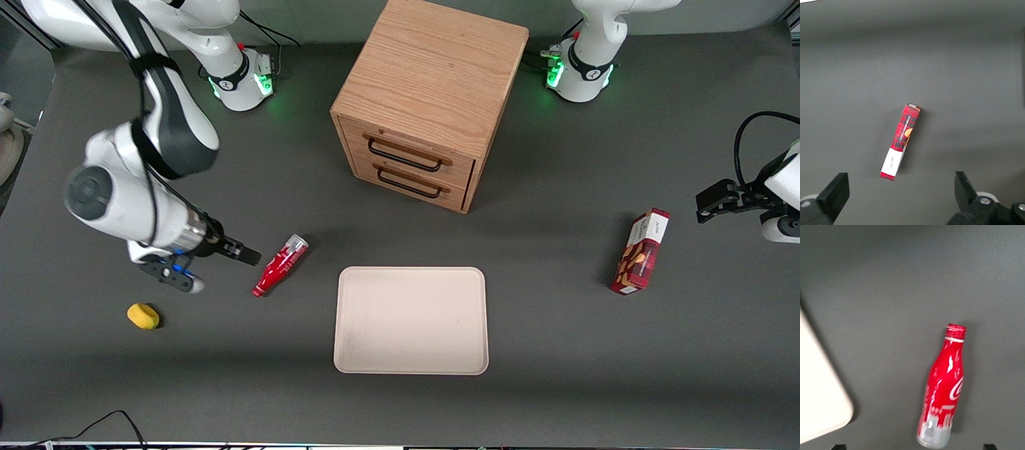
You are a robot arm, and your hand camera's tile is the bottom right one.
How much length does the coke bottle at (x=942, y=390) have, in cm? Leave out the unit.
18.8
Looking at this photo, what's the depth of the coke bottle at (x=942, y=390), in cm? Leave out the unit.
33.0
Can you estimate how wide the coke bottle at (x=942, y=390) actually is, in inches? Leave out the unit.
2.1
